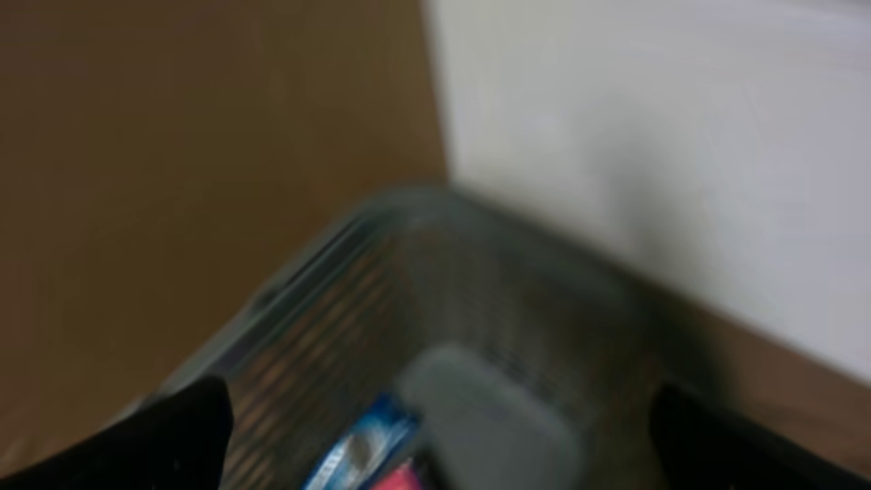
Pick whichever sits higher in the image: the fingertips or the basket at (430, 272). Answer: The basket at (430, 272).
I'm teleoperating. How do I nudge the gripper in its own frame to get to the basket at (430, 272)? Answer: Left: 0.3 inches, down: 6.1 inches, forward: 13.0 inches.
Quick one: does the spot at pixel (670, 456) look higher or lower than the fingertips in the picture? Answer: Lower.
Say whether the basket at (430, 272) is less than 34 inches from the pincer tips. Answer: Yes.
